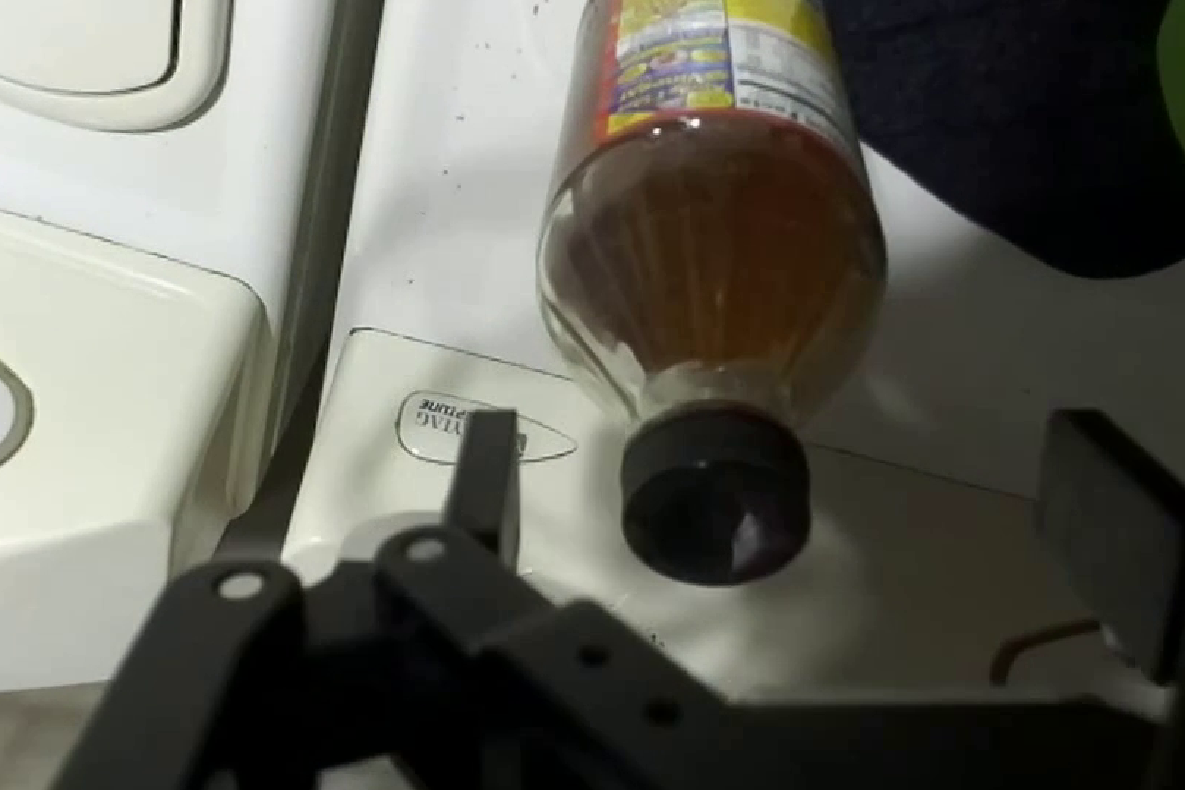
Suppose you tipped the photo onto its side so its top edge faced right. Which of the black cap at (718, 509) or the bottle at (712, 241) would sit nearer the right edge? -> The bottle
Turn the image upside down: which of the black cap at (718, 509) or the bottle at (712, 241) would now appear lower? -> The bottle
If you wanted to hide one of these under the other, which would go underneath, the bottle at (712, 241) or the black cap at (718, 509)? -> The black cap
